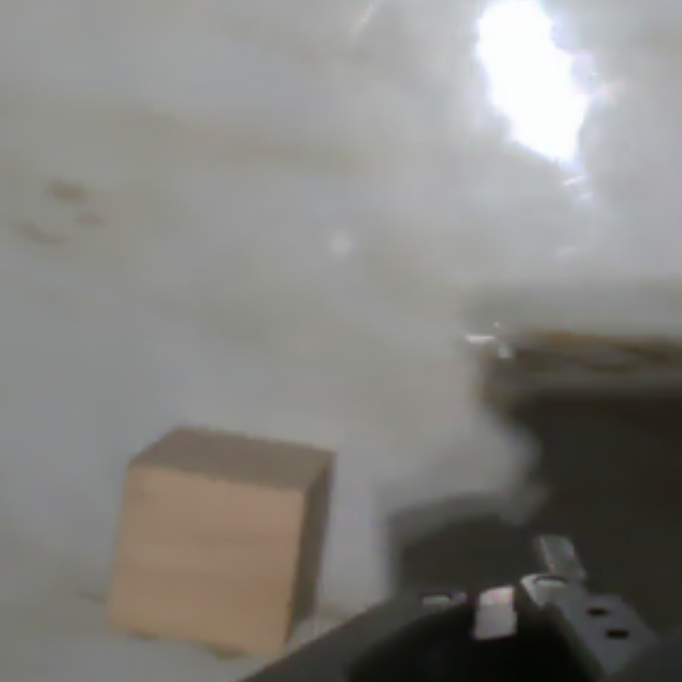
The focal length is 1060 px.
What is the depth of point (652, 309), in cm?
32.7
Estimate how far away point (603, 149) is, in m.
0.324
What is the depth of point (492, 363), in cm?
33.2
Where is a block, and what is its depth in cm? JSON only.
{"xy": [224, 490], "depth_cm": 29.0}
